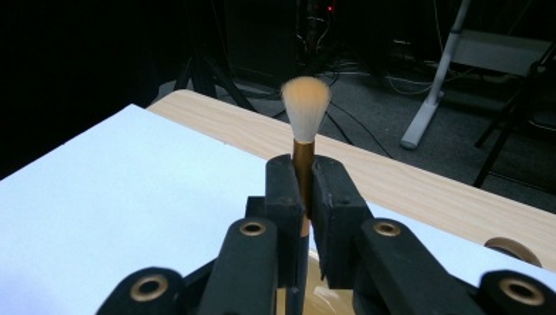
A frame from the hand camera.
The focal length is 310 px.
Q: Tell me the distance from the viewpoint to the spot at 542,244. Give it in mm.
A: Around 315 mm.
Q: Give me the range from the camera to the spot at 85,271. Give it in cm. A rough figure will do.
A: About 29 cm.
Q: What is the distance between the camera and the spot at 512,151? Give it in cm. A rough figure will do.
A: Its depth is about 131 cm.
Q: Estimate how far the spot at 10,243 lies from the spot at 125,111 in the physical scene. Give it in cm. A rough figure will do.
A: 24 cm
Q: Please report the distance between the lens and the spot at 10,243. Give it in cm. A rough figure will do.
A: Approximately 32 cm.
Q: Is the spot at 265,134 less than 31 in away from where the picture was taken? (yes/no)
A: yes
